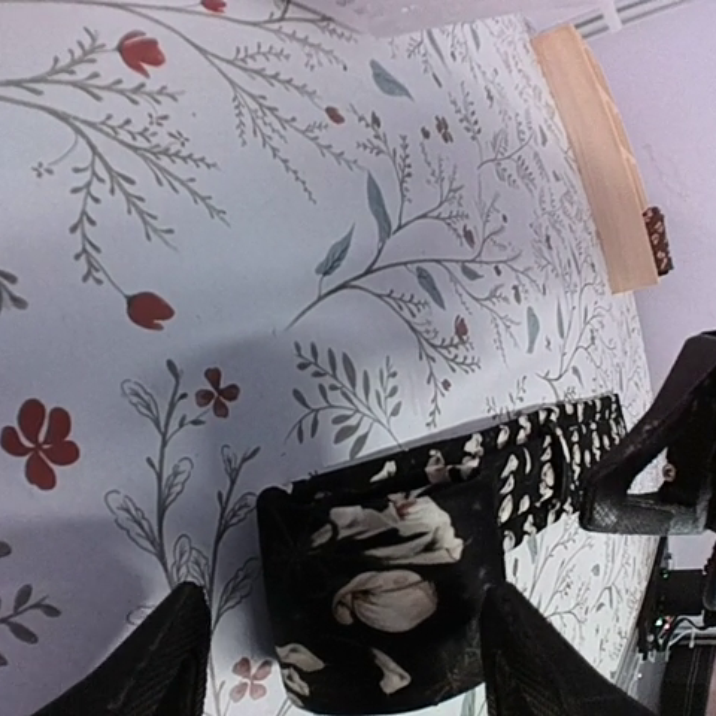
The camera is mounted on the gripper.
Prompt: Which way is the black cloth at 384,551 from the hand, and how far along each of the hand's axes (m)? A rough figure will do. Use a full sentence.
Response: To bring the fingertips to the black cloth at 384,551, the gripper must move 0.01 m to the right, 0.01 m up and 0.01 m forward.

